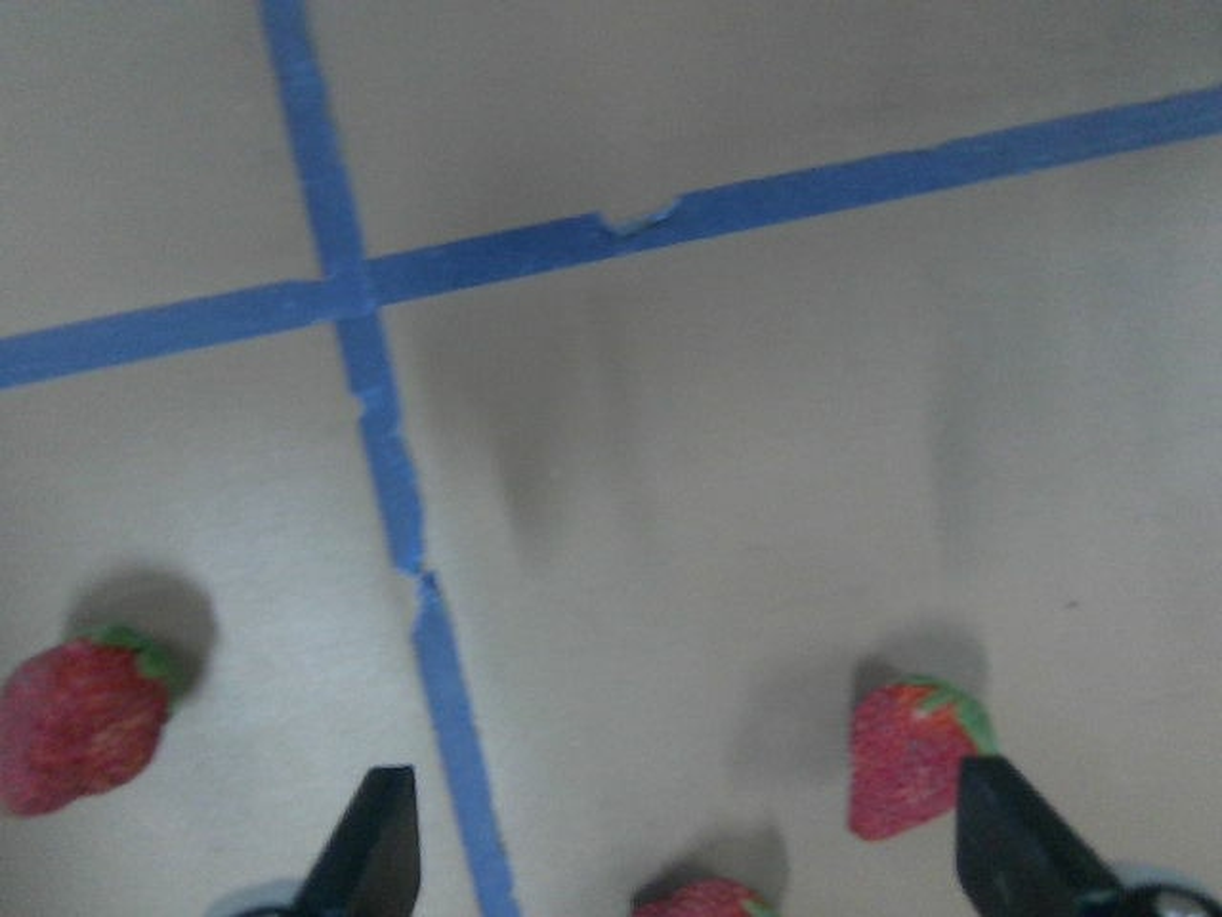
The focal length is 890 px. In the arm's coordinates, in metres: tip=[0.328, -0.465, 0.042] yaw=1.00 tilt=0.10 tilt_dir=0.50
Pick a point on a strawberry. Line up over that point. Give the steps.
Strawberry: at (919, 725)
Spot straight below the gripper: (650, 680)
Gap right in the image ≈ 0.057 m
Gap up in the image ≈ -0.006 m
Image right, in the arm's axes = (cos(yaw), sin(yaw)) = (cos(1.00), sin(1.00)) = (0.540, 0.841)
Image up, in the arm's axes = (-sin(yaw), cos(yaw)) = (-0.841, 0.540)
Move = gap right × image right + gap up × image up = 0.057 × (0.540, 0.841) + (-0.006) × (-0.841, 0.540) = (0.036, 0.045) m
Target = tip + move = (0.328, -0.465) + (0.036, 0.045) = (0.364, -0.420) m
Length of the move = √(0.036² + 0.045²) = 0.058 m
Lined up before moving (within 0.02 m)? 0.058 ≥ 0.02, so no
